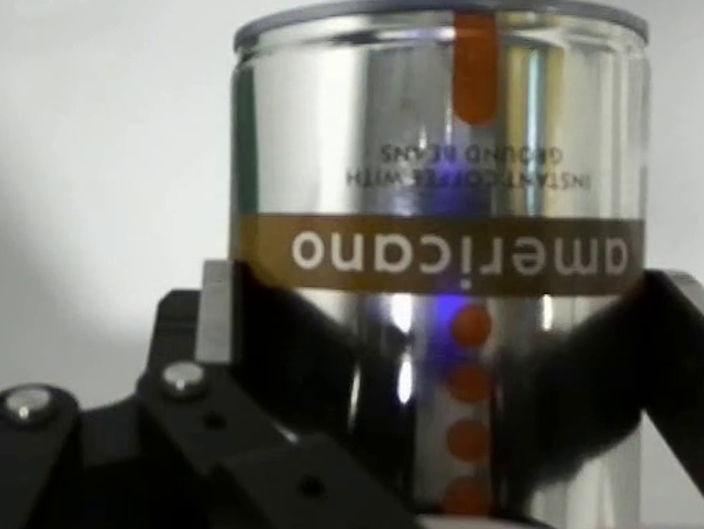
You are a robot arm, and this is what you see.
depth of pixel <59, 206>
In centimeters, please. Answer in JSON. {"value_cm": 73.9}
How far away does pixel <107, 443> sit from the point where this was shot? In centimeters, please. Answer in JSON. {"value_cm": 12.0}
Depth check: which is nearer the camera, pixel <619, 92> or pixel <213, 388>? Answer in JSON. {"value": "pixel <213, 388>"}
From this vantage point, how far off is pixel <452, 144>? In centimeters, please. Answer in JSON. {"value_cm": 14.1}
